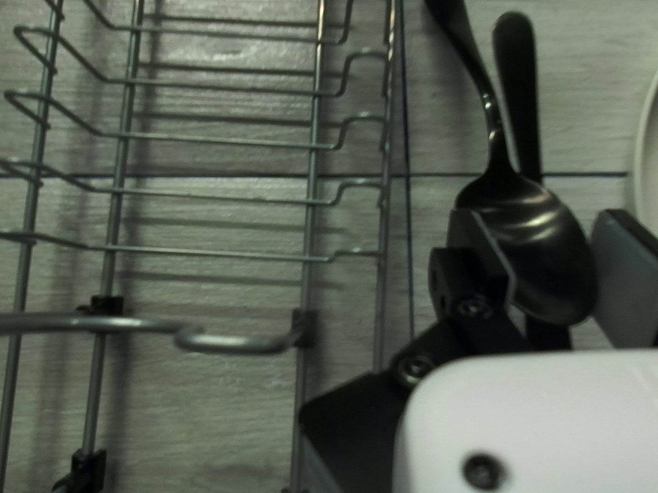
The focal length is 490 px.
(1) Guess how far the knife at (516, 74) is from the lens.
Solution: About 246 mm.
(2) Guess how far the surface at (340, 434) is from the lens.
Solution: About 96 mm.
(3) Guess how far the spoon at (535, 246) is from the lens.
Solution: About 147 mm.
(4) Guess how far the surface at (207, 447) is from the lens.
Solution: About 225 mm.
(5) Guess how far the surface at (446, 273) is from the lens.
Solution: About 135 mm.
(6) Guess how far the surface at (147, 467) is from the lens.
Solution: About 224 mm.
